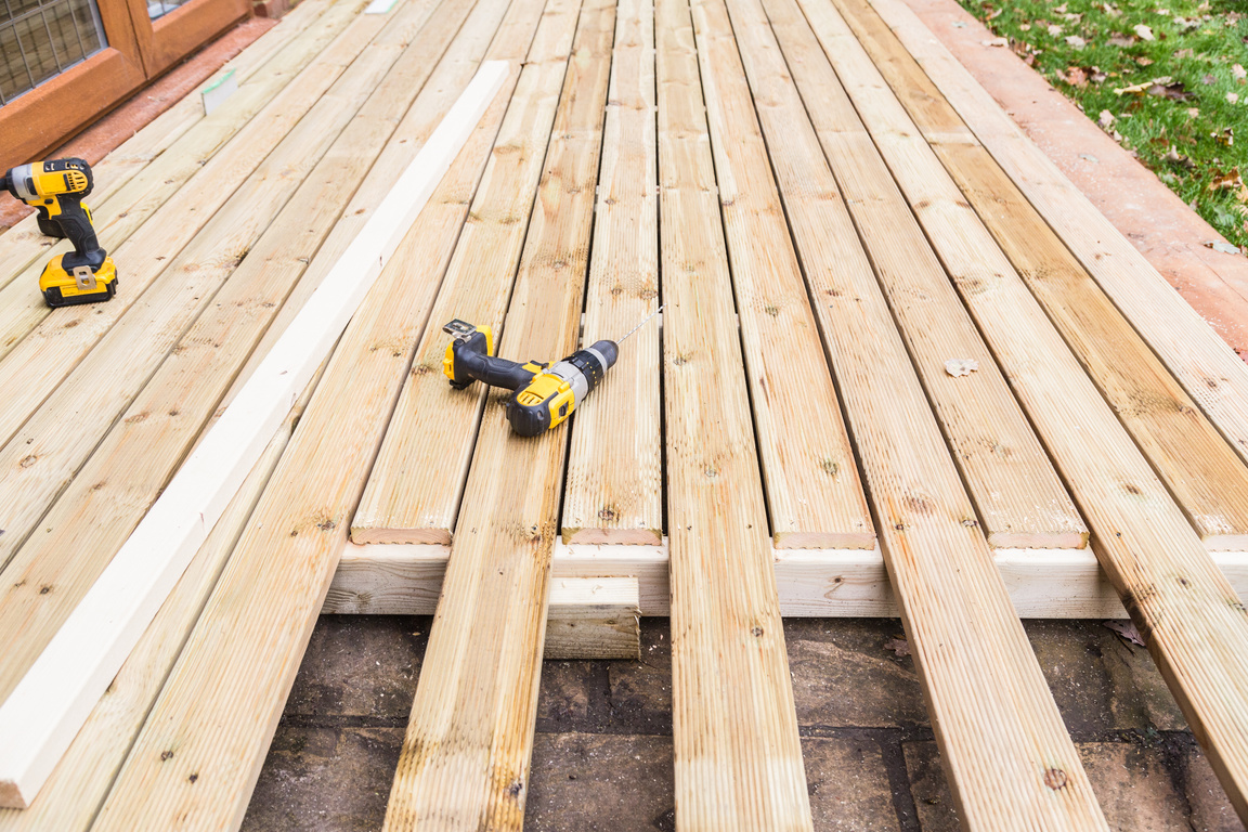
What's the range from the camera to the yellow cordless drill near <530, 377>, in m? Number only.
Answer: 1.6
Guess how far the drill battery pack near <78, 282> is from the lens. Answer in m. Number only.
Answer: 1.8
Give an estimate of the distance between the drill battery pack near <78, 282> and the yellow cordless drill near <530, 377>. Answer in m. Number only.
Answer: 0.8
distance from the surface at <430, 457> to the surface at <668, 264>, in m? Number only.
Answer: 0.6
